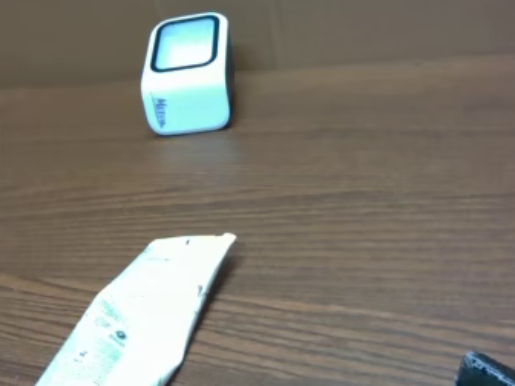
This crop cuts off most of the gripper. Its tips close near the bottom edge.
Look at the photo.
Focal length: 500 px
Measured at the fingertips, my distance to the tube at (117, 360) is 0.19 m.
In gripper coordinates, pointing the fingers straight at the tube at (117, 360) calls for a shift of 0.05 m to the left and 0.12 m down.
